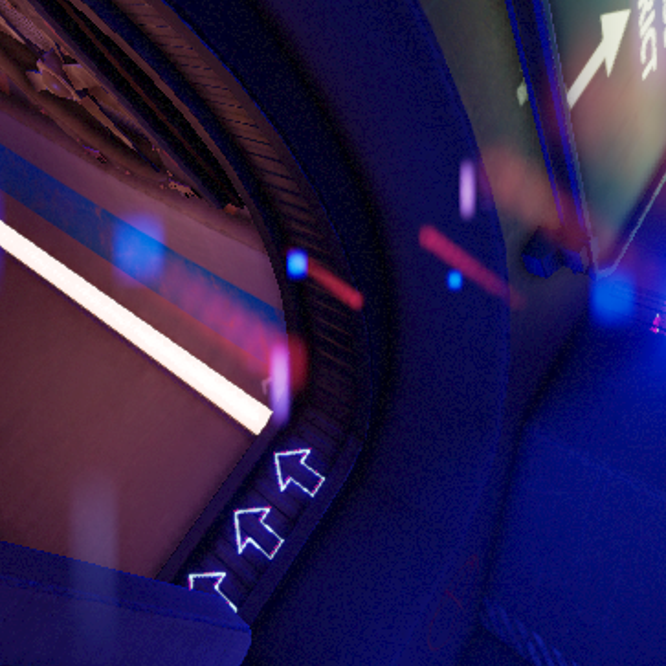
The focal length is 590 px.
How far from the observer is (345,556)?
38.1 feet

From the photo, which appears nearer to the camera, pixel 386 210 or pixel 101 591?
pixel 101 591

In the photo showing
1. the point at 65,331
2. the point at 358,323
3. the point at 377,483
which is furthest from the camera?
the point at 65,331

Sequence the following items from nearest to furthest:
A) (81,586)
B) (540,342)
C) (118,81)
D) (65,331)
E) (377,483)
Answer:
(81,586)
(118,81)
(540,342)
(377,483)
(65,331)

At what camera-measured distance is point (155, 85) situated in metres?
9.57

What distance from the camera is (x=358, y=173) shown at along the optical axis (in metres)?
8.98

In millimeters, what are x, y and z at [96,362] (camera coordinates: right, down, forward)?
(-6644, 723, 17621)

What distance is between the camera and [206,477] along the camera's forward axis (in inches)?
575

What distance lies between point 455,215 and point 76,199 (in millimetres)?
14183

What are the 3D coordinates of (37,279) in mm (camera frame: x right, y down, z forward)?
(-9200, -1797, 19384)

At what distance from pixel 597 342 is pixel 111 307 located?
14107mm

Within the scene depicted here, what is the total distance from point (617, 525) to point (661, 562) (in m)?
0.81

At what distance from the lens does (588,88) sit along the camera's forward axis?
22.0 feet

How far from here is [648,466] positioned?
958cm

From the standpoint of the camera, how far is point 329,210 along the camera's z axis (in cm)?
895

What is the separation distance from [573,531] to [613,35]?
8310 millimetres

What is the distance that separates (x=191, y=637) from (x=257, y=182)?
28.6ft

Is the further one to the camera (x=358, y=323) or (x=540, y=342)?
(x=358, y=323)

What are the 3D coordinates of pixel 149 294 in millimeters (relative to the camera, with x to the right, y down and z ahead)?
(-5135, -1191, 17241)

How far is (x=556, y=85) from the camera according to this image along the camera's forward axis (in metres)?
5.89

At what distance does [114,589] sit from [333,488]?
390 inches

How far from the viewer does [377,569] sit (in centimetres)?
1124

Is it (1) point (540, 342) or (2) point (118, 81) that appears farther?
(1) point (540, 342)
